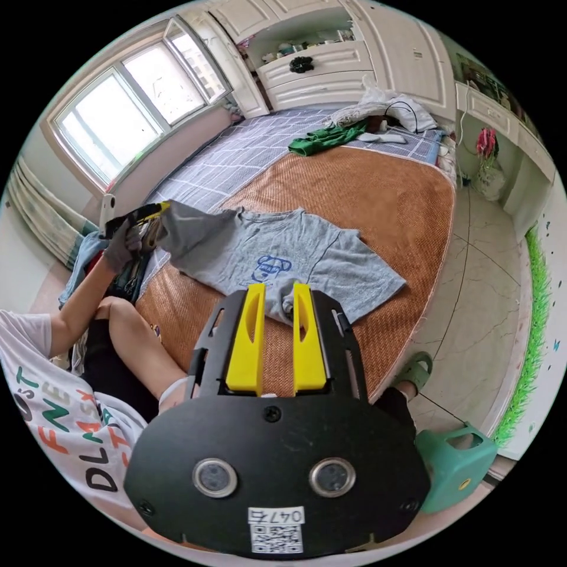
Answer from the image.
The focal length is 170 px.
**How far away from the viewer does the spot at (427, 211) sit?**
31.7 centimetres

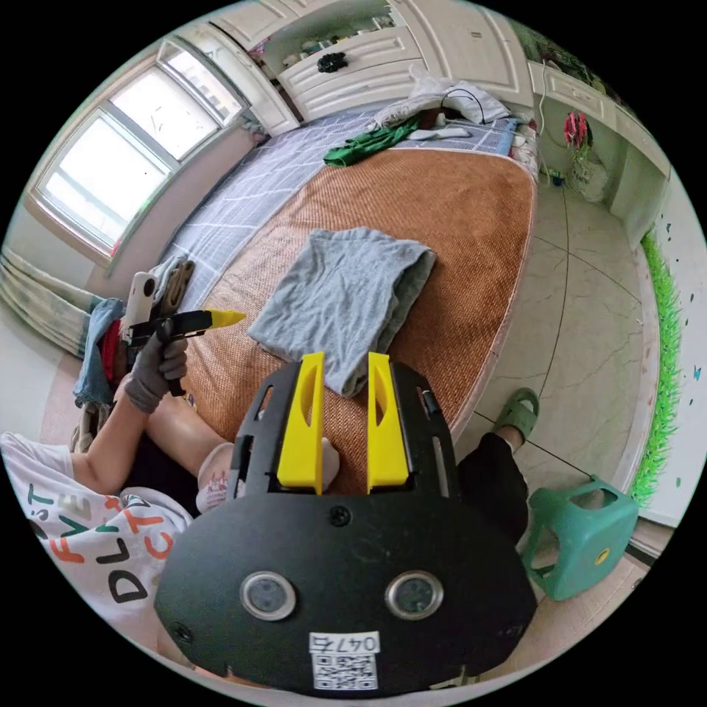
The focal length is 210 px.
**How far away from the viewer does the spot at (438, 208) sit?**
35.3 centimetres

